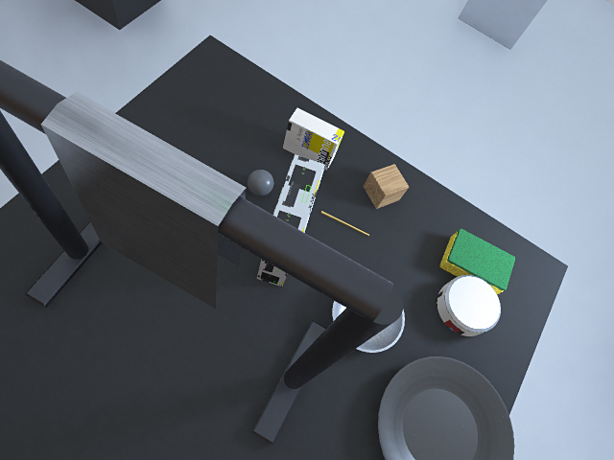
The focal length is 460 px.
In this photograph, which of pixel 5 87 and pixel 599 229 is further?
pixel 599 229

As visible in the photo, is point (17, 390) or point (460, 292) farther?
point (460, 292)

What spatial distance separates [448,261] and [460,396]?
0.621 ft

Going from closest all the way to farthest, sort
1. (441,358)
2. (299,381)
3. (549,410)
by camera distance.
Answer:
(299,381)
(441,358)
(549,410)

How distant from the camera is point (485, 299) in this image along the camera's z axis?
26.01 inches

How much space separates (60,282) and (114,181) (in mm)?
374

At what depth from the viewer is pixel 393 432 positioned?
58.4 cm

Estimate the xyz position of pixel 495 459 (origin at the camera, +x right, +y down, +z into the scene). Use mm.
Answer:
(242, 295, 589)

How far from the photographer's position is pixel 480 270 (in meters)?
0.682

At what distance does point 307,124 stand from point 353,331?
45.0 centimetres

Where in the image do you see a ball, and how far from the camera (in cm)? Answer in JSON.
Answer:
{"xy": [260, 182], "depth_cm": 67.4}

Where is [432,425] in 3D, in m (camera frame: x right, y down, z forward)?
(0.165, 0.258, 0.603)

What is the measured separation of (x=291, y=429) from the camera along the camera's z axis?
575mm

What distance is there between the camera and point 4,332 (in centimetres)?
56.4

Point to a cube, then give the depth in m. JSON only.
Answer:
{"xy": [385, 186], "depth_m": 0.701}

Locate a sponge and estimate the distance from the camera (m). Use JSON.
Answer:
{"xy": [478, 260], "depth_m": 0.689}

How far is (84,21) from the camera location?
196.4 centimetres

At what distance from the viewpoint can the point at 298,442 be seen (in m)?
0.570

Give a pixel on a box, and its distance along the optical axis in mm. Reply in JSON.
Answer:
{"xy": [312, 138], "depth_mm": 698}

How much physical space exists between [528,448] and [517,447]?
0.038 m

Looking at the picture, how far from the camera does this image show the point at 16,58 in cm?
182.4
